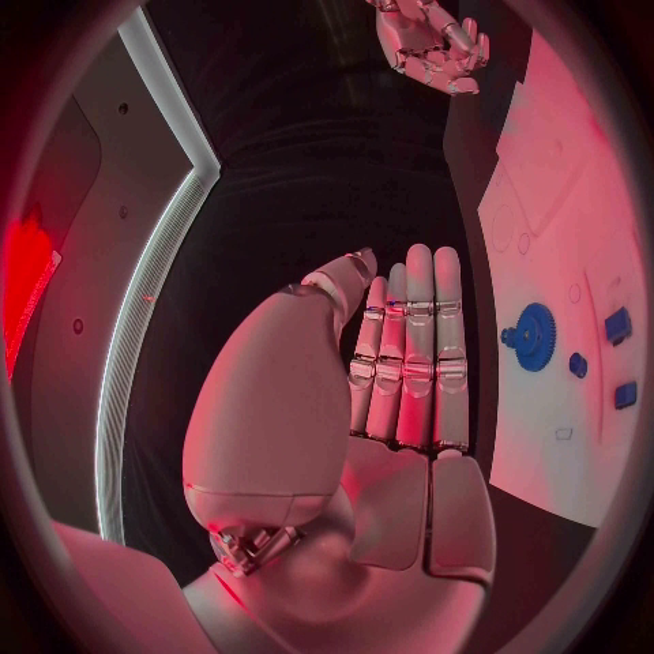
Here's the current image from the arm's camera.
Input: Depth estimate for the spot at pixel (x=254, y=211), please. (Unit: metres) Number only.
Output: 0.963
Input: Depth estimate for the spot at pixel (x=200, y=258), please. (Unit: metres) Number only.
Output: 0.939
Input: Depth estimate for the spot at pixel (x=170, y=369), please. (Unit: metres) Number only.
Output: 0.716
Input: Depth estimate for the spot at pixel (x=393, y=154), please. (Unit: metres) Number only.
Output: 0.879
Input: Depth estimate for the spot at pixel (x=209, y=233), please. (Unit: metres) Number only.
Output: 1.011
